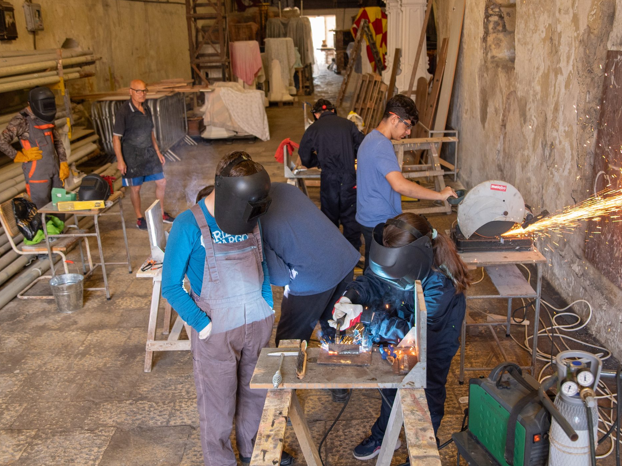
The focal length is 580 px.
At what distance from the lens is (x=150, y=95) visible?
10436mm

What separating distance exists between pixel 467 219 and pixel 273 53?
569 inches

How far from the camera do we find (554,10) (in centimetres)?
490

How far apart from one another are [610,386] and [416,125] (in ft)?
22.8

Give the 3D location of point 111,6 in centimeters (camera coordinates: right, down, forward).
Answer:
(-421, -480, 1243)

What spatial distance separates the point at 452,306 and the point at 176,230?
134 centimetres

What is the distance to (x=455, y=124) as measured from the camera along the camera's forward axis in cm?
883

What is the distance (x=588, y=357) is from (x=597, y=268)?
2208mm

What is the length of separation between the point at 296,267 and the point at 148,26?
43.8ft

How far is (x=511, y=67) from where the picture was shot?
642 cm

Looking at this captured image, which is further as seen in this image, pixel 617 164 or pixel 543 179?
pixel 543 179

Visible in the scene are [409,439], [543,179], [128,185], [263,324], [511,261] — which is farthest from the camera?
[128,185]

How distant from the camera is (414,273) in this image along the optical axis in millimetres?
2607

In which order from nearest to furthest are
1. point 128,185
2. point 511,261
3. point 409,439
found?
point 409,439 < point 511,261 < point 128,185

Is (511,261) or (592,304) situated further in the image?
(592,304)

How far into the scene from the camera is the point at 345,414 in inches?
144

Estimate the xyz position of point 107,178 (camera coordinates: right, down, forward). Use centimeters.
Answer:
(-197, -53, 573)

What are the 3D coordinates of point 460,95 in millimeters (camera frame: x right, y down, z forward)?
(2209, -2025, 8474)

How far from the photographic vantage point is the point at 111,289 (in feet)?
18.5

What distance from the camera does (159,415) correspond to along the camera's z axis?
12.3ft

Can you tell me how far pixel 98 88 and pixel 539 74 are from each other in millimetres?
8782

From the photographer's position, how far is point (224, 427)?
2.94 metres
